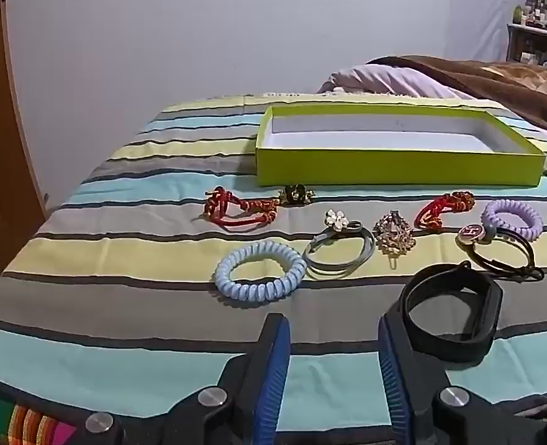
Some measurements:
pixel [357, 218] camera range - 28 centimetres
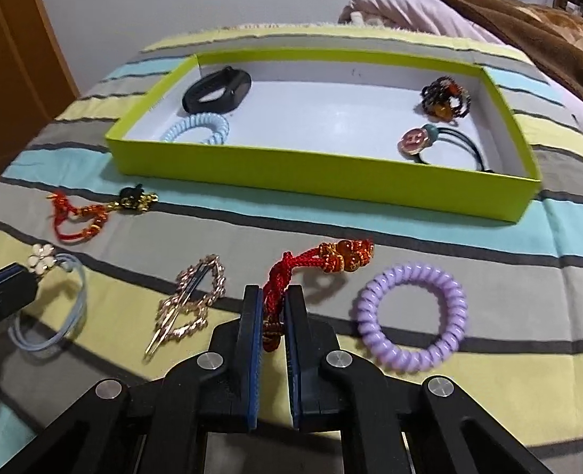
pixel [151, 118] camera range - 24 centimetres
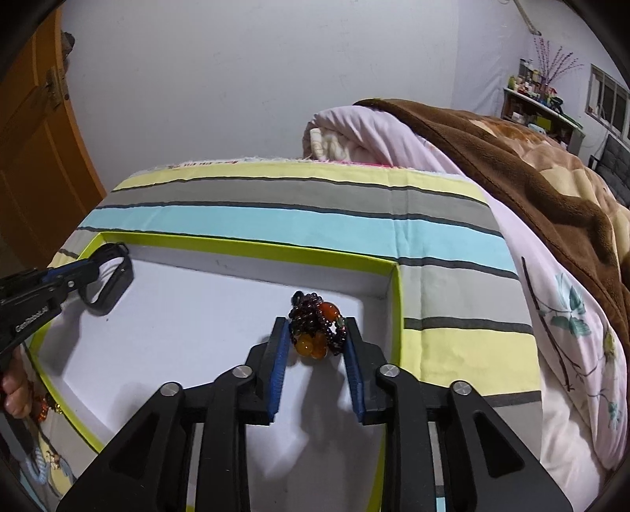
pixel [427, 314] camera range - 14 centimetres
